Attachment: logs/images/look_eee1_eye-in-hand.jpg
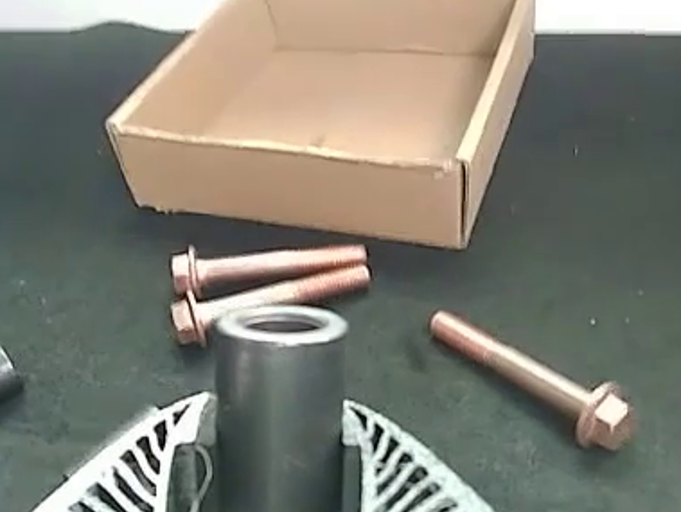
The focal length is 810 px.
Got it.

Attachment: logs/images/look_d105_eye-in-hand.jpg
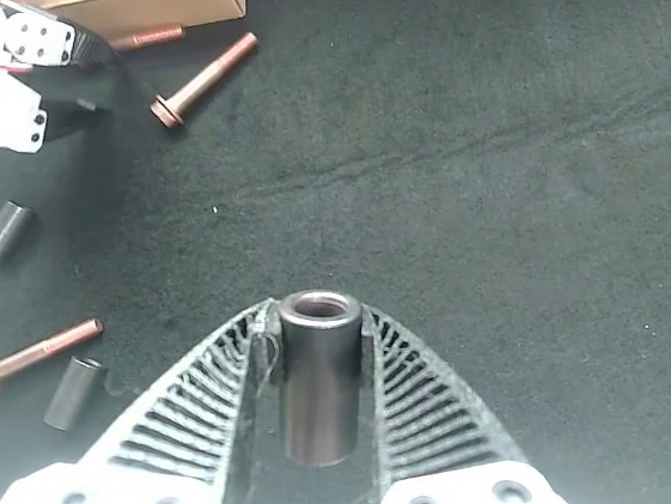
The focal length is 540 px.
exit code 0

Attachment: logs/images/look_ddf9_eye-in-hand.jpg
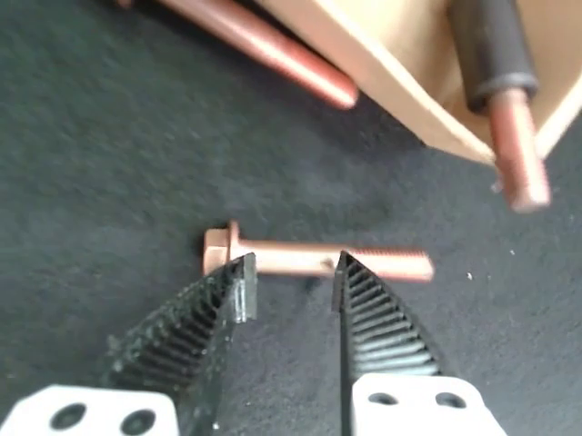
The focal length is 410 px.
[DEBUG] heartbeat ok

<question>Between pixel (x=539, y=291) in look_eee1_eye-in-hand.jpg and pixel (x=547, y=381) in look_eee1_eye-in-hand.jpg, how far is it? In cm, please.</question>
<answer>roughly 5.5 centimetres</answer>
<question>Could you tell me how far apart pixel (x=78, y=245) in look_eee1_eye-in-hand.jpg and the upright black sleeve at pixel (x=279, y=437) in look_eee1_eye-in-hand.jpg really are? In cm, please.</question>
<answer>roughly 25.8 centimetres</answer>
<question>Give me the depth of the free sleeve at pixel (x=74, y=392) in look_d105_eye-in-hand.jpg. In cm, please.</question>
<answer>roughly 27.3 centimetres</answer>
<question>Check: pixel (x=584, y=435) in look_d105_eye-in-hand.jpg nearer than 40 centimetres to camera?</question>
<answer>yes</answer>
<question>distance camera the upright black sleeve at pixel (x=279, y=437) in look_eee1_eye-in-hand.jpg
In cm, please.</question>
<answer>roughly 11.7 centimetres</answer>
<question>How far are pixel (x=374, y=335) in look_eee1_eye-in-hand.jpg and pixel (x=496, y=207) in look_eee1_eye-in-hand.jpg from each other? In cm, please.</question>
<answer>roughly 8.8 centimetres</answer>
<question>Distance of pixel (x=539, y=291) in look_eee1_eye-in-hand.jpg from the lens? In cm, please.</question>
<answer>roughly 29.8 centimetres</answer>
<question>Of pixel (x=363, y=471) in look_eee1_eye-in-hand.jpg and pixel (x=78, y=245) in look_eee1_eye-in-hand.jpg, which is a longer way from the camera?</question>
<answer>pixel (x=78, y=245) in look_eee1_eye-in-hand.jpg</answer>
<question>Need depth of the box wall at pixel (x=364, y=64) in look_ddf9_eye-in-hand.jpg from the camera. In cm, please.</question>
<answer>roughly 11.3 centimetres</answer>
